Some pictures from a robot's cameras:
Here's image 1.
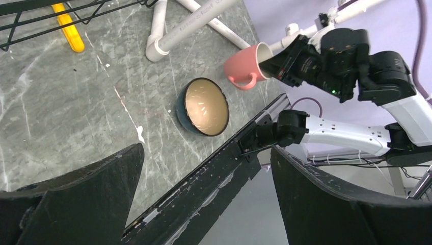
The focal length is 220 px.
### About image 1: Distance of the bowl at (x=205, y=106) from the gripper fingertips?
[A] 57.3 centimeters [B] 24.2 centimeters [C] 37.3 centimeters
C

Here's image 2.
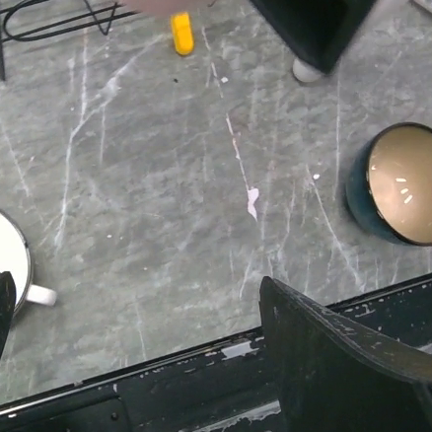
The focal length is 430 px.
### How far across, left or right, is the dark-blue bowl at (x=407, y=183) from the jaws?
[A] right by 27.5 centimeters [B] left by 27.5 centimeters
A

